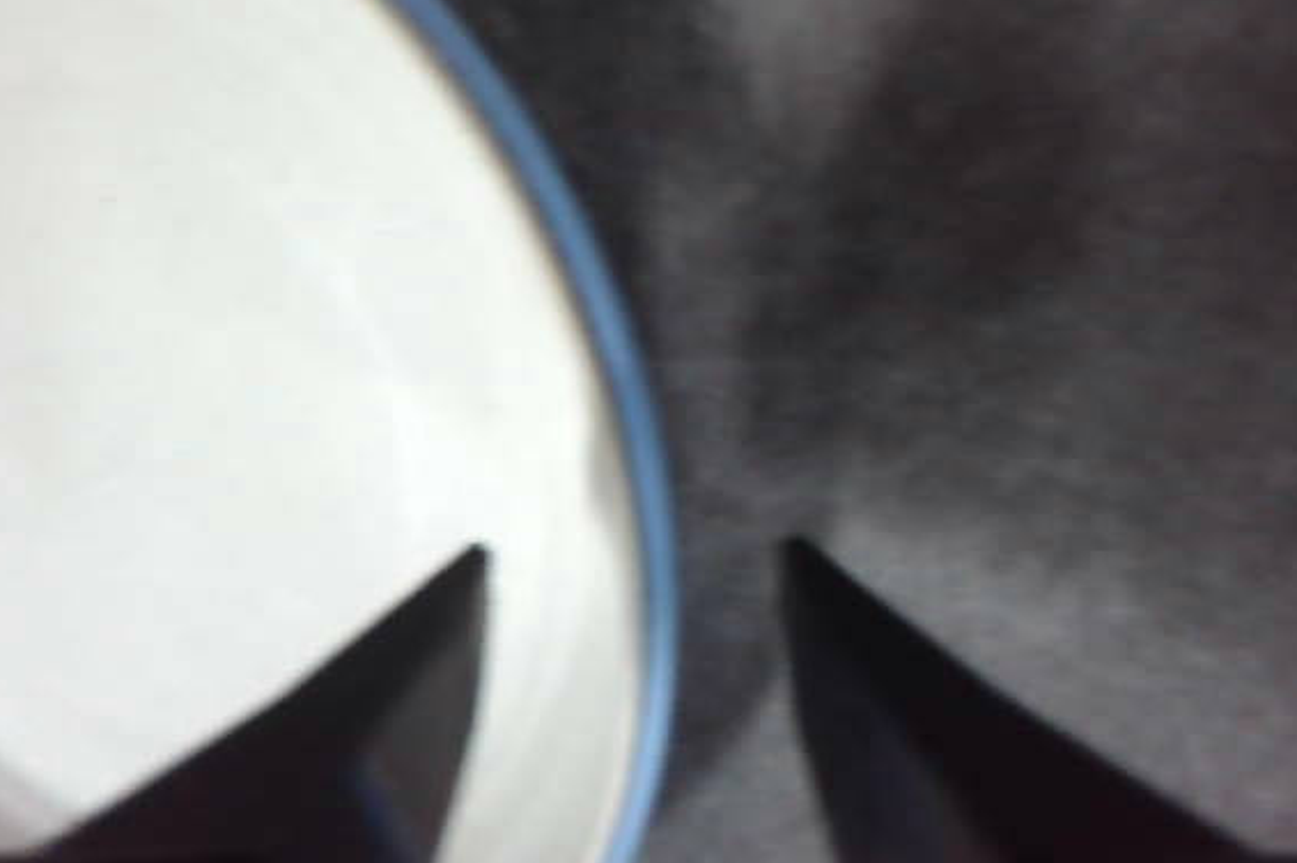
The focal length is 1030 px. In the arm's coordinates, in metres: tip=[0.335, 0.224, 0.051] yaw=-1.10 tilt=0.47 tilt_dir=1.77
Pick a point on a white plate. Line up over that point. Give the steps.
White plate: at (177, 352)
Where the gripper would land: (671, 544)
Offset right in the image ≈ -0.077 m
Offset up in the image ≈ 0.017 m
Image right, in the arm's axes = (cos(yaw), sin(yaw)) = (cos(-1.10), sin(-1.10)) = (0.454, -0.891)
Image up, in the arm's axes = (-sin(yaw), cos(yaw)) = (0.891, 0.454)
Move = offset right * image right + offset up * image up = -0.077 * (0.454, -0.891) + 0.017 * (0.891, 0.454) = (-0.020, 0.076) m
New position = tip + move = (0.335, 0.224) + (-0.020, 0.076) = (0.315, 0.300) m
Length of the move = sqrt((-0.020)^2 + 0.076^2) = 0.079 m
Lined up before moving (within 0.02 m)? 0.079 >= 0.02, so no
